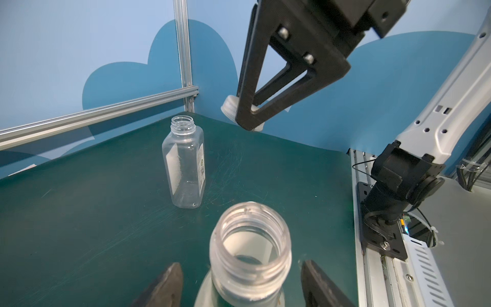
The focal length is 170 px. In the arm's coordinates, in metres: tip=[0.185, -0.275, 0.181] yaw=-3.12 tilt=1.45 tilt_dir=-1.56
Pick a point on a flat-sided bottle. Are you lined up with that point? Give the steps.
Flat-sided bottle: pixel (186, 165)
Where the gripper would land if lowered vertically: below the image
Offset right in the image: about -0.087 m
Offset up in the image: about 0.187 m
Image right, in the arm's axes = (cos(yaw), sin(yaw)) = (cos(-3.12), sin(-3.12)) = (-1.000, -0.022)
Image up, in the arm's axes = (-sin(yaw), cos(yaw)) = (0.022, -1.000)
Move = offset right * image right + offset up * image up = -0.087 * (-1.000, -0.022) + 0.187 * (0.022, -1.000) = (0.091, -0.185) m
Goal = tip + move = (0.185, -0.275) + (0.091, -0.185) = (0.276, -0.460) m
Length of the move = sqrt(0.091^2 + (-0.185)^2) = 0.206 m
Lined up (within 0.02 m)? 0.206 >= 0.02, so no
